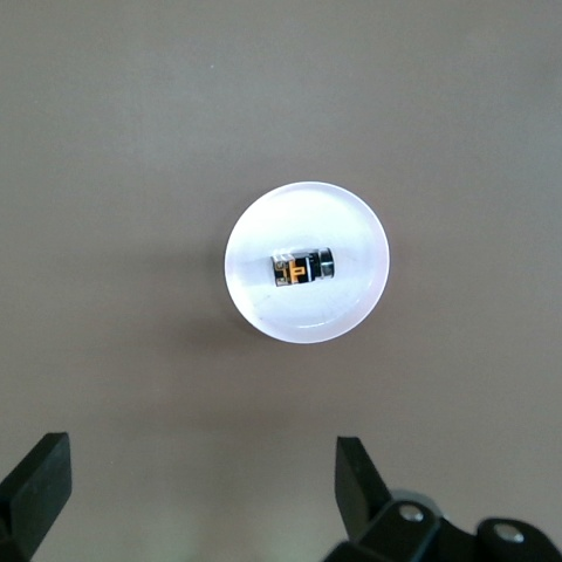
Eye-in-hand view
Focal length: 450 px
[INFO] forward distance from the gripper tips along the gripper's axis to the white plate at (306,216) (inches): 14.0
[INFO] the white plate at (306,216) lateral side relative to the gripper: right
